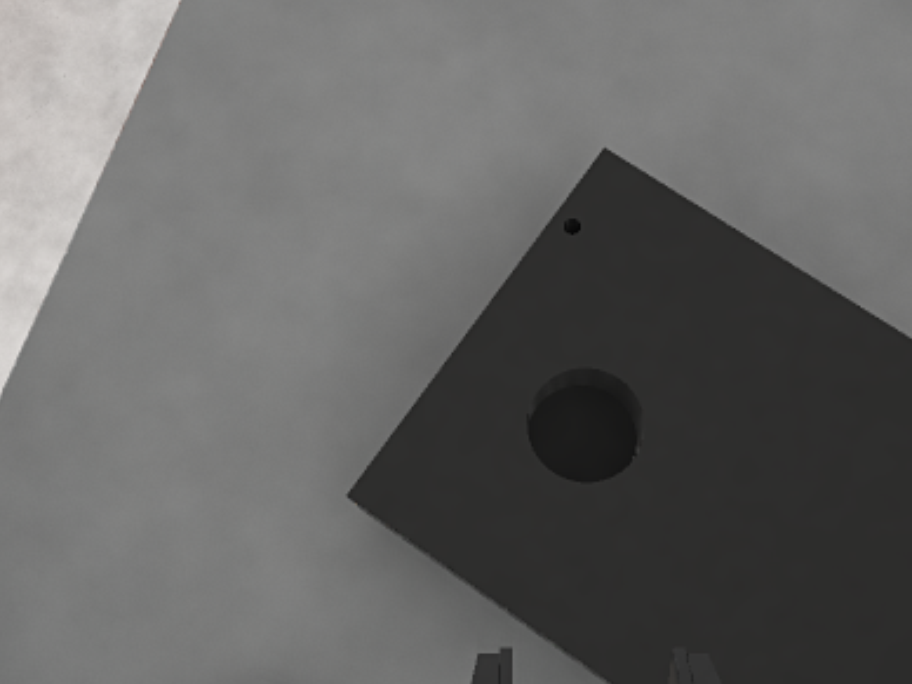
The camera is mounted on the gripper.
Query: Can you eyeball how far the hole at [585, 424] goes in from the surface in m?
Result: 0.025
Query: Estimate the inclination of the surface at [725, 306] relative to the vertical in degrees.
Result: 90
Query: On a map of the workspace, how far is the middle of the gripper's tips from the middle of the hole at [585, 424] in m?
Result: 0.087
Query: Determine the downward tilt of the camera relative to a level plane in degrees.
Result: 72
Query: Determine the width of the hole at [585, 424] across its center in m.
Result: 0.043
